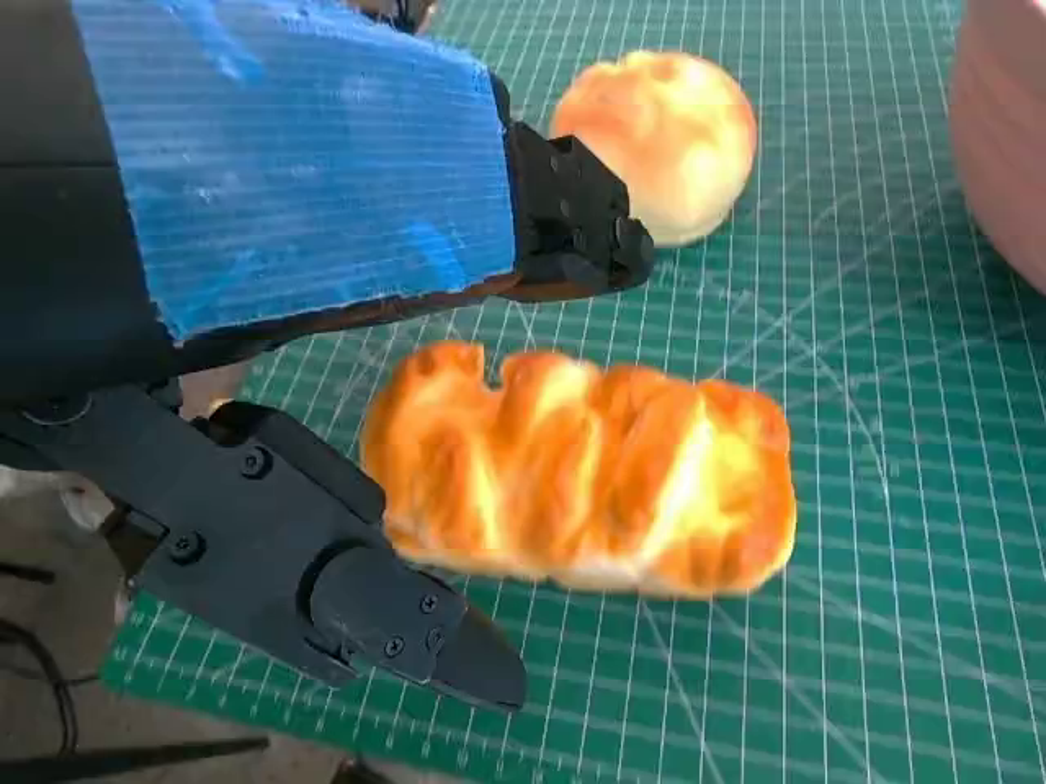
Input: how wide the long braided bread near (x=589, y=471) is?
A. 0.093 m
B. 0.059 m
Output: B.
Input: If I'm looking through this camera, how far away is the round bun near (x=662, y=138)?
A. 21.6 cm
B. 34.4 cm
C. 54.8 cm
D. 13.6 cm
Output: A.
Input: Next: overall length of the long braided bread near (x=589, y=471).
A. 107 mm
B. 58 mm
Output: A.
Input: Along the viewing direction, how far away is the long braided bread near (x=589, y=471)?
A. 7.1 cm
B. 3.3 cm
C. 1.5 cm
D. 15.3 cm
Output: D.
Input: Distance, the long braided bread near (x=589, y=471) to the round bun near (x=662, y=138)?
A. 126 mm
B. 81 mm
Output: A.
